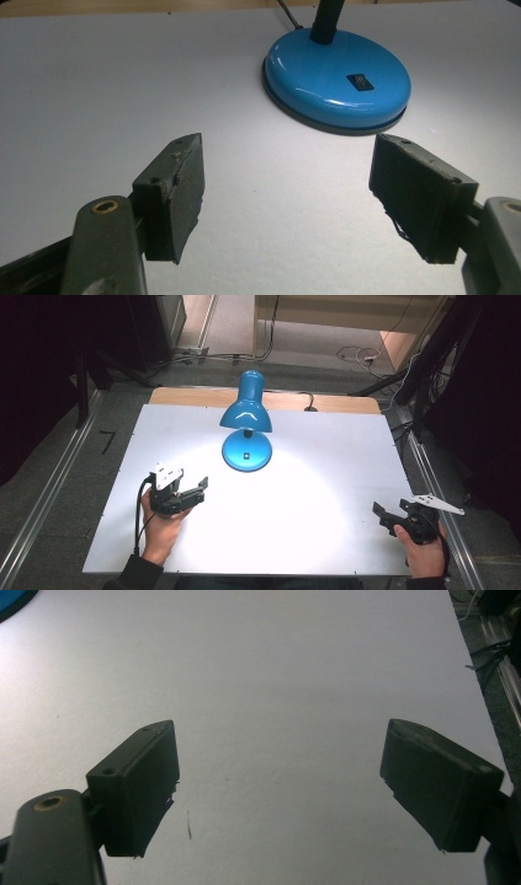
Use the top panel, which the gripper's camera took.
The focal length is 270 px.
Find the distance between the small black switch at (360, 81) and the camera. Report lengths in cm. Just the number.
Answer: 23.1
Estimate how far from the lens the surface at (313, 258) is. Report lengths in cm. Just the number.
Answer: 15.4
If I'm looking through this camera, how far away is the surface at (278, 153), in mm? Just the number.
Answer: 202
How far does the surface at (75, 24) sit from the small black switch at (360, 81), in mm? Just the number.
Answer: 301
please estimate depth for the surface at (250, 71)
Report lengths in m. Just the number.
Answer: 0.265
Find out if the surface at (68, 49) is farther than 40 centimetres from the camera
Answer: nope
